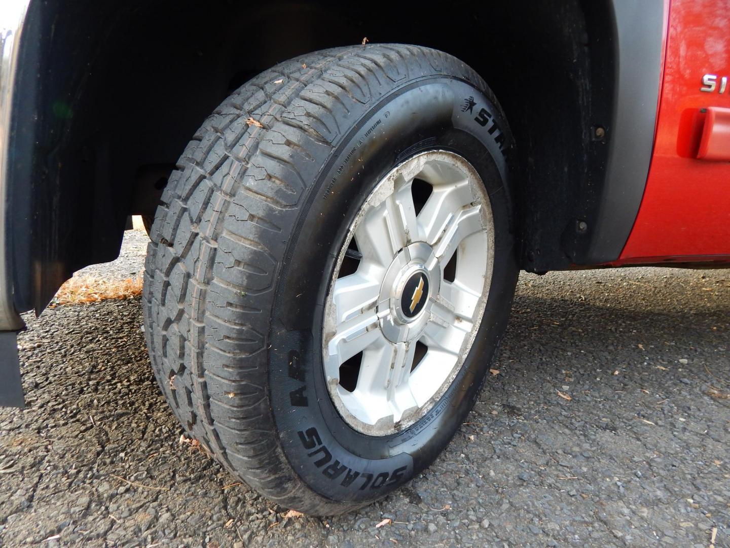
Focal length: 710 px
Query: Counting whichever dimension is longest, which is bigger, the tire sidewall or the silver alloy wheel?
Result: The tire sidewall
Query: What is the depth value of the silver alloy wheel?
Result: Around 125.3 cm
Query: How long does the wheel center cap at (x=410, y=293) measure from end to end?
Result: Around 10.9 cm
